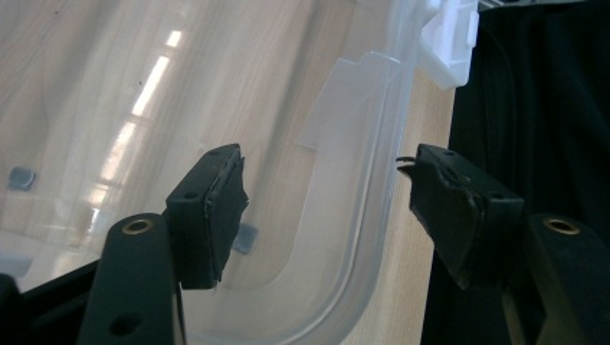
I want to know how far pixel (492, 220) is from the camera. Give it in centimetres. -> I'd estimate 7.2 cm.
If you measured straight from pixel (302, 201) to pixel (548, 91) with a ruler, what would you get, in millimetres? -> Around 201 mm, point to point.
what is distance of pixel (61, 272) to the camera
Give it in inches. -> Depth: 6.1 in.
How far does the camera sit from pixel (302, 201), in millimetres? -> 188 mm or so.
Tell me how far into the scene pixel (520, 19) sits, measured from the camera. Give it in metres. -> Looks like 0.291 m.
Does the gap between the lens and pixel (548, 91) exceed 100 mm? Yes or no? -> Yes
